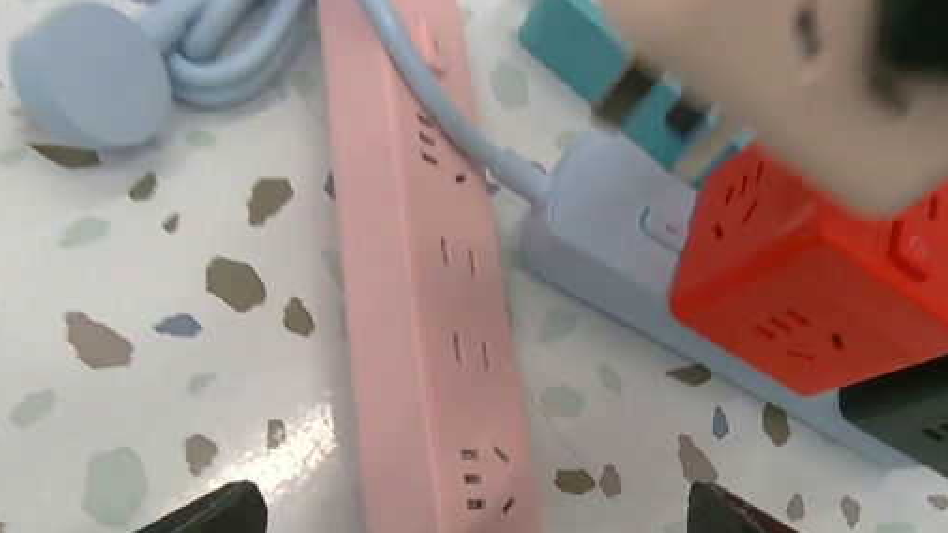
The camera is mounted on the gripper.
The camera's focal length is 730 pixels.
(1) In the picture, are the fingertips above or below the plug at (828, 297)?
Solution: below
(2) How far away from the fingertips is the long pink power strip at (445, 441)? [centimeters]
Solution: 3.5 centimeters
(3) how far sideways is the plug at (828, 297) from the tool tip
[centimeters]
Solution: 8.9 centimeters right
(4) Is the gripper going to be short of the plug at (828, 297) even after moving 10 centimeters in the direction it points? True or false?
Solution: false
